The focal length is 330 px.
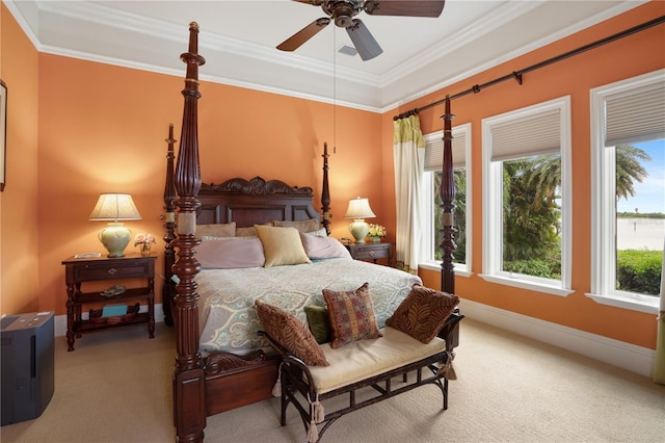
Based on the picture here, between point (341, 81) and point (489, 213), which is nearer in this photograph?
point (489, 213)

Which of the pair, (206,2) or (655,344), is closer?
(655,344)

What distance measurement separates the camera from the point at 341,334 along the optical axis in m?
2.12

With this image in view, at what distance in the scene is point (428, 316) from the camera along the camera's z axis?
2.27m

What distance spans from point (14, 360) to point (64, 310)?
1755 mm

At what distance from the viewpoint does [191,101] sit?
6.11ft

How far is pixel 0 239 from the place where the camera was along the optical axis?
2.64 m

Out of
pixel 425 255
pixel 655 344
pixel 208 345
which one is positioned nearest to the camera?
pixel 208 345

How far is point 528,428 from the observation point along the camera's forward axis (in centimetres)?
202

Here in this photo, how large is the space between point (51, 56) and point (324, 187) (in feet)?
10.9

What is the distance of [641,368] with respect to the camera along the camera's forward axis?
8.66 feet

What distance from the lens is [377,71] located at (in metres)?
5.01

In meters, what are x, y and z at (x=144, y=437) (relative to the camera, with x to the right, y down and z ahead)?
(-1.09, 1.25, 1.93)

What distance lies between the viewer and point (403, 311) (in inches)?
96.3

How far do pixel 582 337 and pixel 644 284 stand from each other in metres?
0.67

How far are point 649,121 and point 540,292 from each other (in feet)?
5.66

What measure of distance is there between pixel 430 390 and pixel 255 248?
1985 millimetres

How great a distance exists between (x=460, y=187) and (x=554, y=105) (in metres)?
1.40

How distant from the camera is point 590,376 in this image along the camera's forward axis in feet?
8.55

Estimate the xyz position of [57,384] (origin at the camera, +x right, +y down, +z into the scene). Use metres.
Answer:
(-2.08, 1.23, 2.52)

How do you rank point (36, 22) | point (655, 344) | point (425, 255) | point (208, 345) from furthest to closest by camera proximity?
1. point (425, 255)
2. point (36, 22)
3. point (655, 344)
4. point (208, 345)

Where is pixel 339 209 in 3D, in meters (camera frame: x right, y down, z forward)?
(0.10, -0.19, 5.16)
